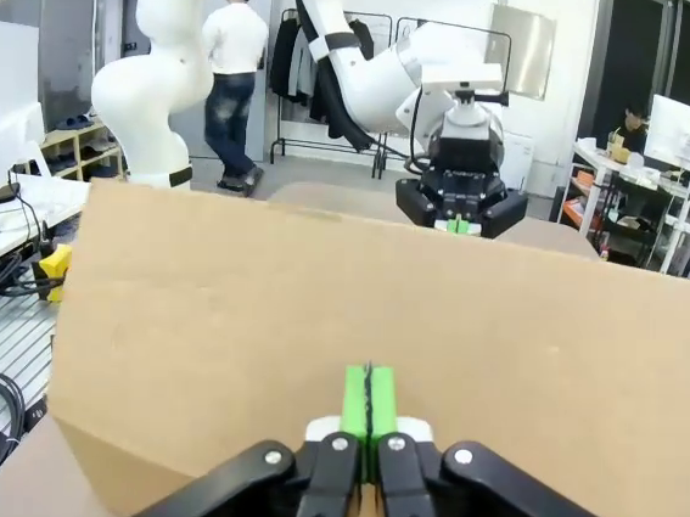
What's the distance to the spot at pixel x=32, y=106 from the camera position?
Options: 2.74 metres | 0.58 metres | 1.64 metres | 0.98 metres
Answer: 0.98 metres
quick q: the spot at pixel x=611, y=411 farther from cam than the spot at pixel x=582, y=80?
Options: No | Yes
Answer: No
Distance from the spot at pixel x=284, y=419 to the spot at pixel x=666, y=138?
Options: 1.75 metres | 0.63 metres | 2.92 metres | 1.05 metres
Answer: 2.92 metres
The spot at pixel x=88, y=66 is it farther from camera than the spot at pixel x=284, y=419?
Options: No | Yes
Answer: Yes
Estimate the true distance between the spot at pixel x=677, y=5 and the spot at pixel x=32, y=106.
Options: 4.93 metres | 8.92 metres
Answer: 4.93 metres
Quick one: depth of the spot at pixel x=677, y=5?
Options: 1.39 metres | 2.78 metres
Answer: 2.78 metres
